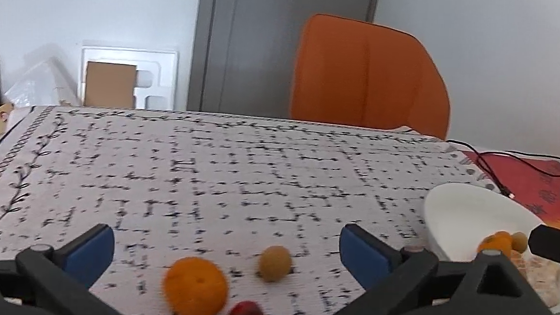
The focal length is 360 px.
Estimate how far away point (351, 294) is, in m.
0.250
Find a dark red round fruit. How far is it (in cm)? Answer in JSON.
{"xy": [246, 313], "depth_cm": 20.4}
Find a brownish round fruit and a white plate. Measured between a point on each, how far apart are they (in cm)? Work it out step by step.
Brownish round fruit: pixel (276, 259), depth ≈ 25.2 cm
White plate: pixel (459, 213), depth ≈ 33.5 cm
Gap in the image plane ≈ 22.1 cm
Depth gap = 33.5 - 25.2 = 8.3 cm
Straight-line distance = √(gap in the image plane² + depth gap²) = √(22.1² + 8.3²) = 23.6 cm
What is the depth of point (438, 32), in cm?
120.5
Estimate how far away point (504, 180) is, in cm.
48.5
